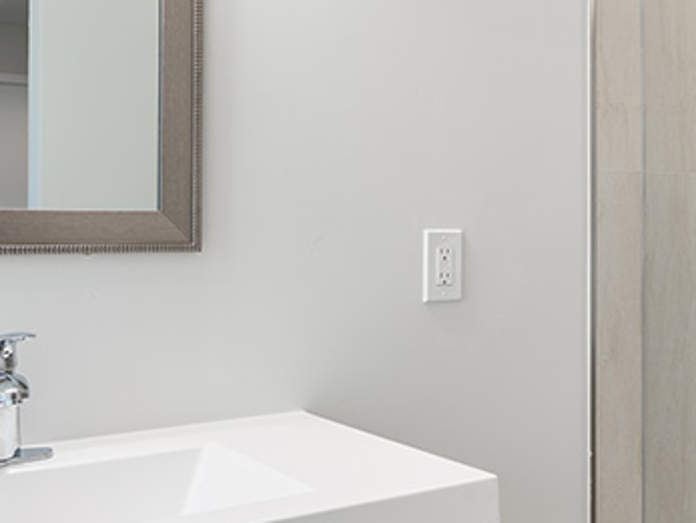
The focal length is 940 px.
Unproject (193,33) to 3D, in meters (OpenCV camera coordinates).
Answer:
(-0.22, -0.33, 1.37)

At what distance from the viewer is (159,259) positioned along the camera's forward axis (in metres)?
1.38

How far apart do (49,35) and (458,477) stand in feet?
2.60

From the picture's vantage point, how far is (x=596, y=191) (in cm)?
181

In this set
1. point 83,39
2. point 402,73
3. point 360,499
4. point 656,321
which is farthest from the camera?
point 656,321

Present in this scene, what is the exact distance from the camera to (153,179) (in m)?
1.36

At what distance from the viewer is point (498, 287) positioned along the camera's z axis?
66.8 inches

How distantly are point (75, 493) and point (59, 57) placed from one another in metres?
0.57

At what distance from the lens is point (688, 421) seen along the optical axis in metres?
1.80

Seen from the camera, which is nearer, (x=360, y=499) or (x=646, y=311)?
(x=360, y=499)

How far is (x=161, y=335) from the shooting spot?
1.38 m

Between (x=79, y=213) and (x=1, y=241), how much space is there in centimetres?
10

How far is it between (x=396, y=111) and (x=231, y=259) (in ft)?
1.24

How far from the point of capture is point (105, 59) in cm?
133

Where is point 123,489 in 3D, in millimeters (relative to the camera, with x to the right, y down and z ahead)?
(-275, 282, 1221)

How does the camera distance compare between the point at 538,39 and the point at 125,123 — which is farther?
the point at 538,39

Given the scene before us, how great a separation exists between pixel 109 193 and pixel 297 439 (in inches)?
16.8

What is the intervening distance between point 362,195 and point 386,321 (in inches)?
8.5

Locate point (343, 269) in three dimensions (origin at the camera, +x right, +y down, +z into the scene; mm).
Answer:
(-3, 11, 1525)

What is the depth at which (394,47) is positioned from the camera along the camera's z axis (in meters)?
1.55

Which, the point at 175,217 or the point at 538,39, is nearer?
the point at 175,217

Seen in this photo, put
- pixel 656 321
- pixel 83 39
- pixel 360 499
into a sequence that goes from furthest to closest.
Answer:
pixel 656 321 → pixel 83 39 → pixel 360 499

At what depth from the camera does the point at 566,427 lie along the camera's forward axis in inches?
70.7
